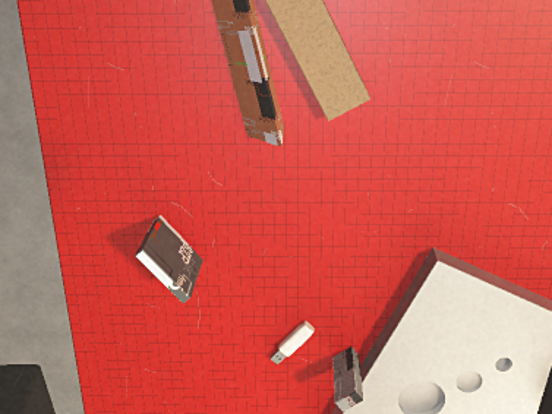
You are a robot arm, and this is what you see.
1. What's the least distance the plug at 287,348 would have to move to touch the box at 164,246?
9 cm
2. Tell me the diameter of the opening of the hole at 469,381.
2 cm
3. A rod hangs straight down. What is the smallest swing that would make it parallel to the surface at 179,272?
0°
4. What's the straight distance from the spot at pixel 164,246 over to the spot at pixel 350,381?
17 cm
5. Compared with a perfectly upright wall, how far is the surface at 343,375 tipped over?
0°
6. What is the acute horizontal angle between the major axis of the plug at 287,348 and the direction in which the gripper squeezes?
47°
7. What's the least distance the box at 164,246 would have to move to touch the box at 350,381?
14 cm
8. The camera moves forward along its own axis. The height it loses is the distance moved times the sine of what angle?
69°
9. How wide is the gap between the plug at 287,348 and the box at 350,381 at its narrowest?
3 cm
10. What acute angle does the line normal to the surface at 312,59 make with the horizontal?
90°
